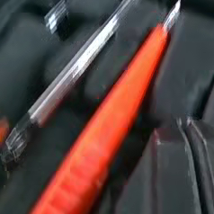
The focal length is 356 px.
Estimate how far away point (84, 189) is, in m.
0.086
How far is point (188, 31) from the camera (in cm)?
12.3
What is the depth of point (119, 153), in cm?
9.7
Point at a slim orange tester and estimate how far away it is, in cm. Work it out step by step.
Pixel: (85, 195)
Edges: (66, 155), (104, 179)
Apparent size = √((104 − 66)² + (179 − 155)²) = 45 px
Actual size ≈ 1.1 cm
Distance = focal length × actual size / apparent size = 356 × 1.1 / 45 = 8.7 cm
